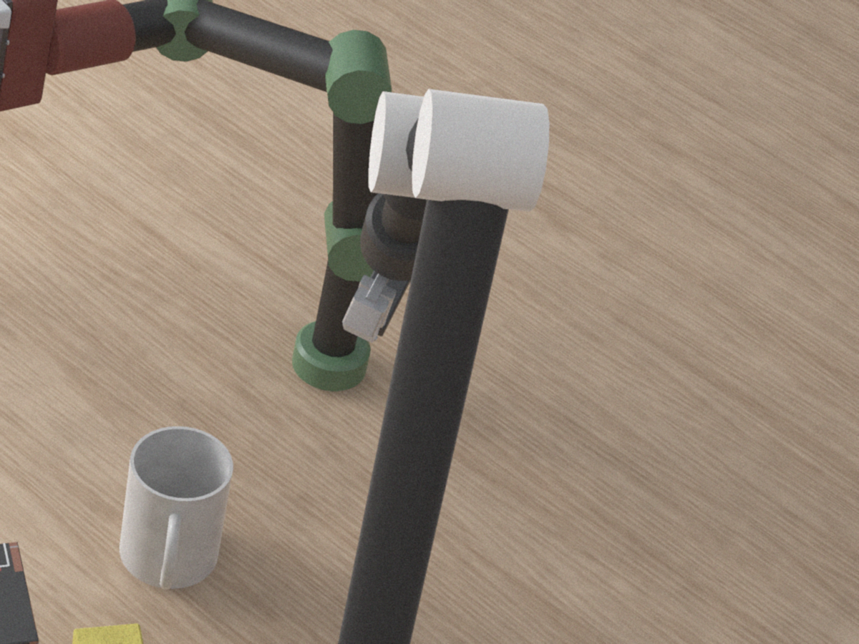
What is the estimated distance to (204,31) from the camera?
1786 mm

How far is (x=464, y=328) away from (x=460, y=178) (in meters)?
0.119

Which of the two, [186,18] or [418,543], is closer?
[418,543]

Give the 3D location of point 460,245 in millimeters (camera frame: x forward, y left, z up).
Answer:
(1264, -20, 49)

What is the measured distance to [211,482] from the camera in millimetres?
1727

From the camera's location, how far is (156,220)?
2.077 metres

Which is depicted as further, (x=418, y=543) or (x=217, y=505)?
(x=217, y=505)

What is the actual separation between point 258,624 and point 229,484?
0.423ft

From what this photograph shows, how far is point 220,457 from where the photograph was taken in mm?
1699

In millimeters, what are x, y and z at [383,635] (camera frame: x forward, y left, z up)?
(1441, 34, -230)

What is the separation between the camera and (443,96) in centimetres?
123.4

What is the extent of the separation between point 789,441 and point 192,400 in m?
0.607

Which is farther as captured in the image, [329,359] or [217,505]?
[329,359]

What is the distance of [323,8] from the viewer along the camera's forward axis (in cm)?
243.9

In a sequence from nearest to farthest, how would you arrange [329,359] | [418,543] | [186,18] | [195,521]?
[418,543], [195,521], [186,18], [329,359]

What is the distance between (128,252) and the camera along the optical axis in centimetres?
203.1

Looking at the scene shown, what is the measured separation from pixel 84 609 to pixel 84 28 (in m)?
0.506

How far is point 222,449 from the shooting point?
1.693m

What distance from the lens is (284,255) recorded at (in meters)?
2.073

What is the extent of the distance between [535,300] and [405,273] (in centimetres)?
59.7

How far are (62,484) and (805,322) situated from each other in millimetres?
844

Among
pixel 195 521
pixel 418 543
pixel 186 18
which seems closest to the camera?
pixel 418 543

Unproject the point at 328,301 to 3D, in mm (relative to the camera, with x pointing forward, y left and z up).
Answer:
(1878, 96, 19)
